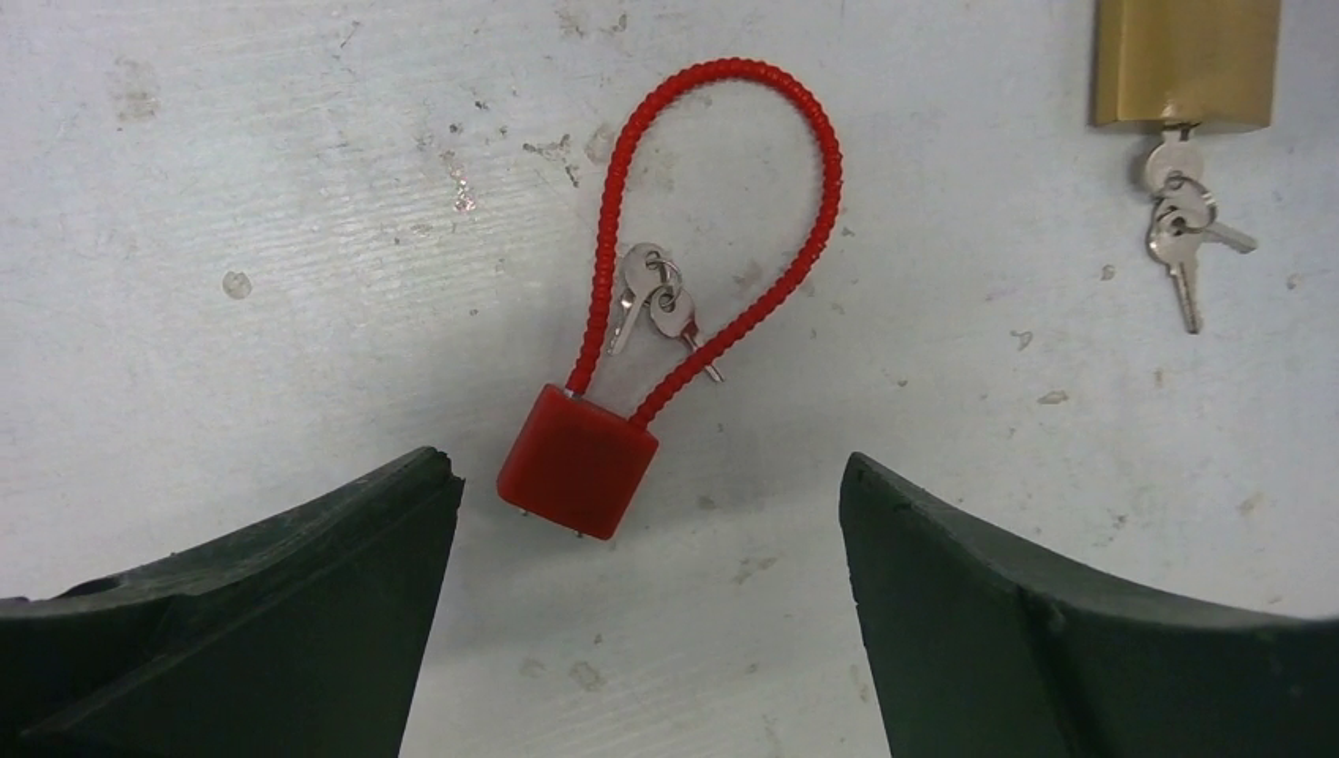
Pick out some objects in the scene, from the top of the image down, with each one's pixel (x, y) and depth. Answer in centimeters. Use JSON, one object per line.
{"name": "brass padlock", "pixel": [1161, 63], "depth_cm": 20.0}
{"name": "small silver key", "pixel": [1178, 152], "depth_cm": 21.6}
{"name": "small silver key", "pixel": [1194, 207], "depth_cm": 22.4}
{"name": "small silver key", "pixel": [1175, 248], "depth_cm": 22.5}
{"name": "small silver key", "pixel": [643, 270], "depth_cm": 19.1}
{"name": "small silver key", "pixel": [673, 308], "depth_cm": 19.3}
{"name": "red cable lock", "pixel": [573, 463], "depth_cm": 17.7}

